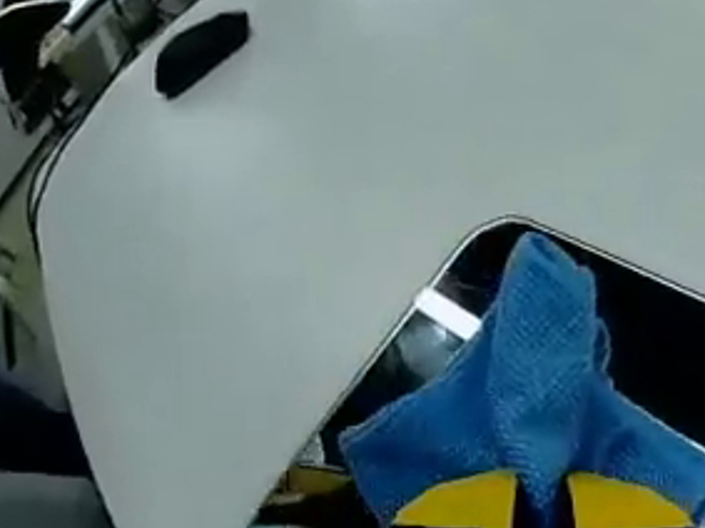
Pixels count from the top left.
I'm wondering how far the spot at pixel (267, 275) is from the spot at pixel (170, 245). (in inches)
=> 3.6 in
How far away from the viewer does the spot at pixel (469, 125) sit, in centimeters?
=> 22.1 cm
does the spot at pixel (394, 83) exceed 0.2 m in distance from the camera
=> yep
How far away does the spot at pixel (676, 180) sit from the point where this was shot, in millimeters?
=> 155 mm
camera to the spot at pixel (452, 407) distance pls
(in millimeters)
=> 110 mm
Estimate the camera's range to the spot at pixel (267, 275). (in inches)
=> 9.2 in
